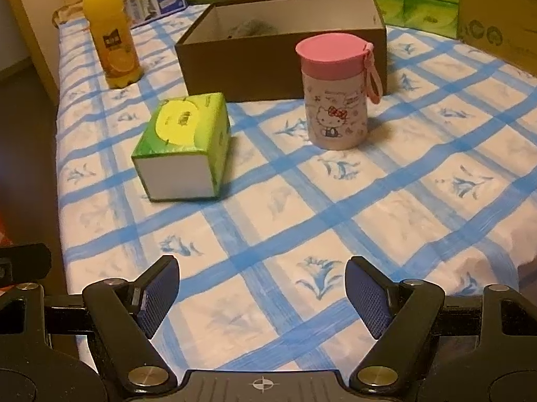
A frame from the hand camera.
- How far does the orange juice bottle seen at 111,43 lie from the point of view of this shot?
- Approximately 75.6 cm
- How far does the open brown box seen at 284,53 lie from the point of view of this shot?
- Approximately 59.0 cm
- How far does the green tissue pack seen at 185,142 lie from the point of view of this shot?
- Approximately 45.5 cm
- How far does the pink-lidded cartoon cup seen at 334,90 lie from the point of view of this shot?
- Approximately 47.6 cm
